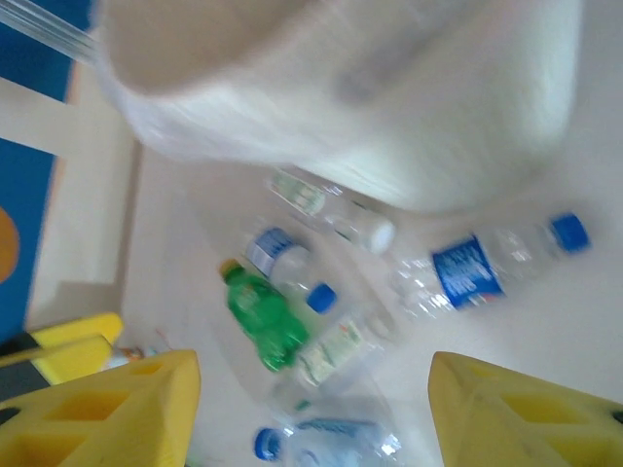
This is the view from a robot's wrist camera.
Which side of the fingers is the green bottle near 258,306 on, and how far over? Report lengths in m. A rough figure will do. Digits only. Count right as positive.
-0.06

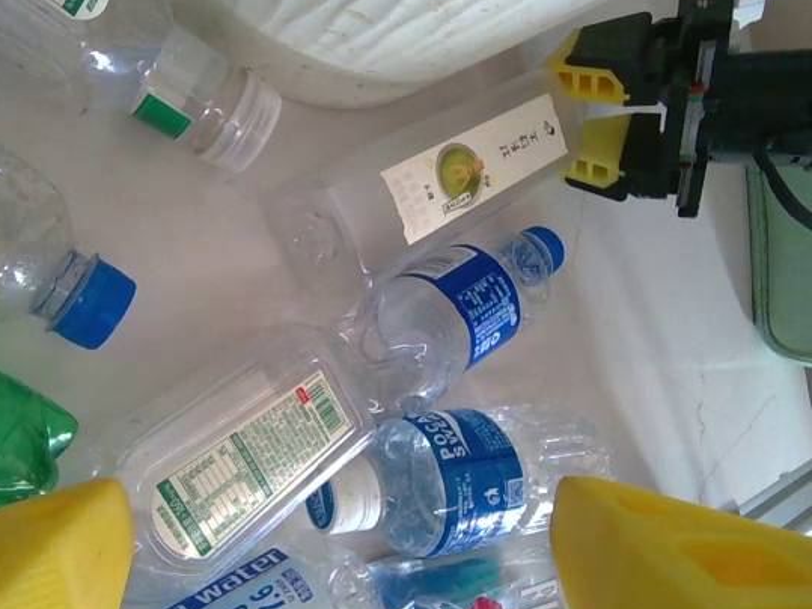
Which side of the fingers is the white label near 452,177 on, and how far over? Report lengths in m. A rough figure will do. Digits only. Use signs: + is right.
+0.05

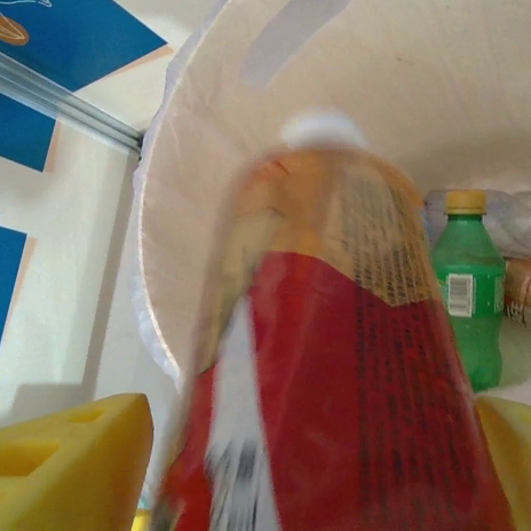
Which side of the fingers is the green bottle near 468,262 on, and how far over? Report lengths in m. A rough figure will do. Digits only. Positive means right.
+0.12

